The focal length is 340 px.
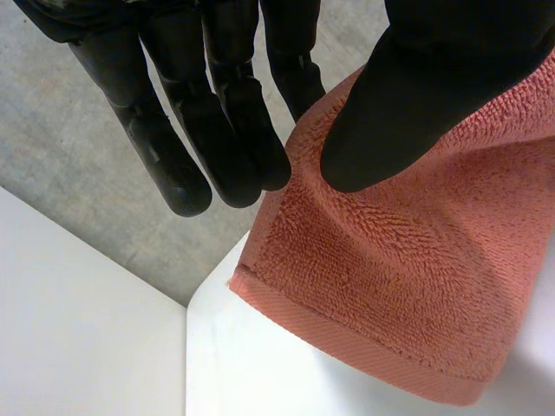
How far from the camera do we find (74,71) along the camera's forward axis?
21.19 inches

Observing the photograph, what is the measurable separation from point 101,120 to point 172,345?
38.5 centimetres

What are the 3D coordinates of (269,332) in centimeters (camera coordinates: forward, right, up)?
(38.7, -1.0, -13.9)

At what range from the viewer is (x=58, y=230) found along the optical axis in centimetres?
56.4

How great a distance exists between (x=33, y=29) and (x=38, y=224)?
0.983ft

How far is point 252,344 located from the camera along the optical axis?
39.7 centimetres

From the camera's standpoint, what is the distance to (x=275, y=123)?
25.06 inches

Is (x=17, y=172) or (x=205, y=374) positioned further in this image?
(x=17, y=172)

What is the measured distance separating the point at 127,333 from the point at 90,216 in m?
0.236

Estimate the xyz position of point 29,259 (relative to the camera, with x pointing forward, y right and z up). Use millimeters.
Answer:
(461, -340, -67)

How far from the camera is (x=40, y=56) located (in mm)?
523

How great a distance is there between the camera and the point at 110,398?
0.367 metres

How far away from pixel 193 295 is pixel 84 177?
0.962 feet

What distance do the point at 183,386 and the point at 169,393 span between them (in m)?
0.030

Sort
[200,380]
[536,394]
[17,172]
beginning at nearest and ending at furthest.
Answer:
1. [536,394]
2. [200,380]
3. [17,172]

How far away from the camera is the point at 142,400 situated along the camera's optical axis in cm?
39.3

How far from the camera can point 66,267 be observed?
501 millimetres

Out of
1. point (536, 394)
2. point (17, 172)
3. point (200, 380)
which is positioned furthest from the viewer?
point (17, 172)

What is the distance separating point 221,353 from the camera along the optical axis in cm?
44.0

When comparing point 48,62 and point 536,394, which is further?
point 48,62

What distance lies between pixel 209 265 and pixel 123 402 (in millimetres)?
320

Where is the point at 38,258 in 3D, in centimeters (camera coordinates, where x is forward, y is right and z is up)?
(47.5, -33.8, -6.8)
